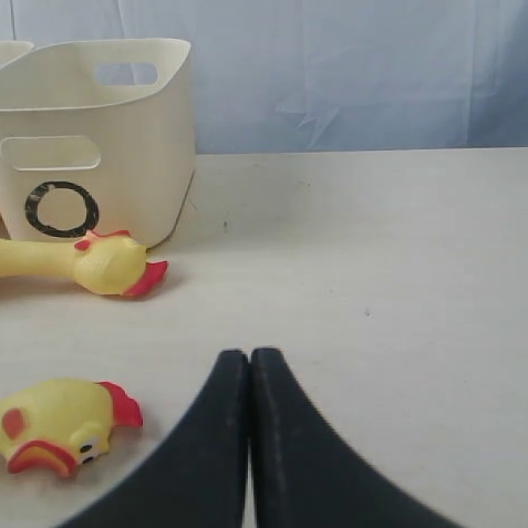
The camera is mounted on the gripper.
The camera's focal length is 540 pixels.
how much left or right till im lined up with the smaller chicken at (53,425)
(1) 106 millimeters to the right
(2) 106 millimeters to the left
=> 2
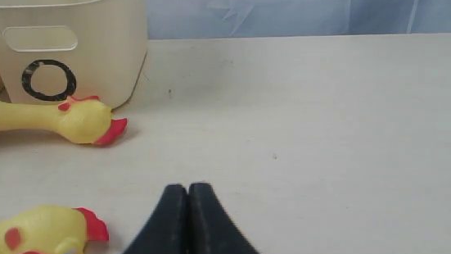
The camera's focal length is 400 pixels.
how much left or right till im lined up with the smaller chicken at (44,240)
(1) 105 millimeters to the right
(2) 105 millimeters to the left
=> 2
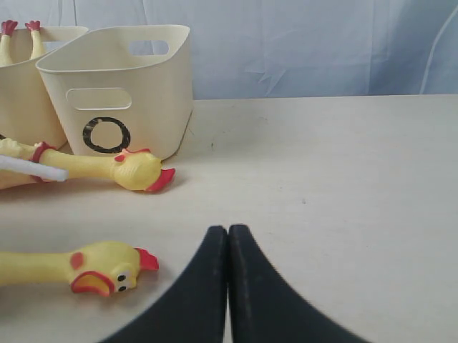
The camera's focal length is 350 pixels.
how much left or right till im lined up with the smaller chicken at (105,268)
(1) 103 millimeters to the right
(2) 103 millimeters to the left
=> 2
